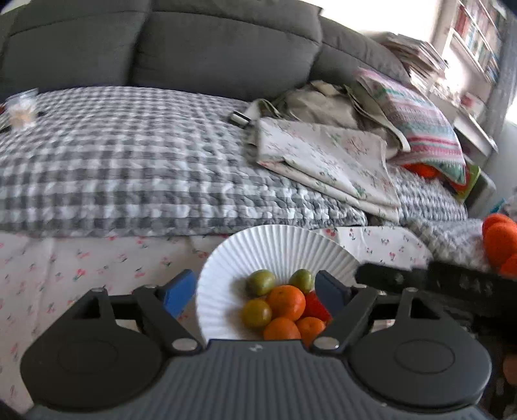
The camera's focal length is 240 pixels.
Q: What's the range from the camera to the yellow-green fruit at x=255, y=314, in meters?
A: Close to 0.210m.
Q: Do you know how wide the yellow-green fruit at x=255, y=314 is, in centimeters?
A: My estimate is 2.9cm.
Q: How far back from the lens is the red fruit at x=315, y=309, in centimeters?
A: Roughly 23.5cm from the viewpoint.
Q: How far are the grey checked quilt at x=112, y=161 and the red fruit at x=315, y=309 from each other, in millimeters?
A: Close to 311mm.
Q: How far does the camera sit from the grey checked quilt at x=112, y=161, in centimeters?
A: Its depth is about 27.6cm.
